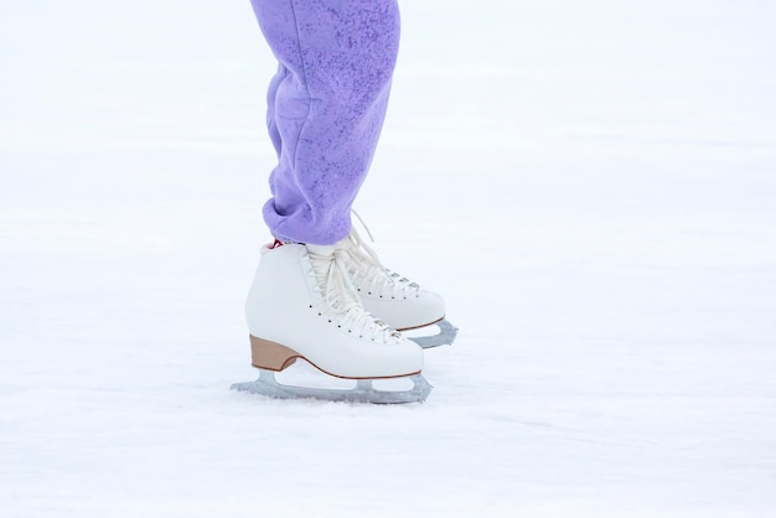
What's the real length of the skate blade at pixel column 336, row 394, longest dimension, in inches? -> 11.4 inches.
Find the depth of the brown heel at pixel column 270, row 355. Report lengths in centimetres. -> Estimated at 283.0 centimetres.
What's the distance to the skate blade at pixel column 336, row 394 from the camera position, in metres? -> Maybe 2.799 metres.
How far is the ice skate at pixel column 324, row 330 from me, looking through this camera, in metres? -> Somewhere near 2.812 metres.
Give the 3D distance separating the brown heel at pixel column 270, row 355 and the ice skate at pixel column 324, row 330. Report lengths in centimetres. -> Looks like 8.9 centimetres.
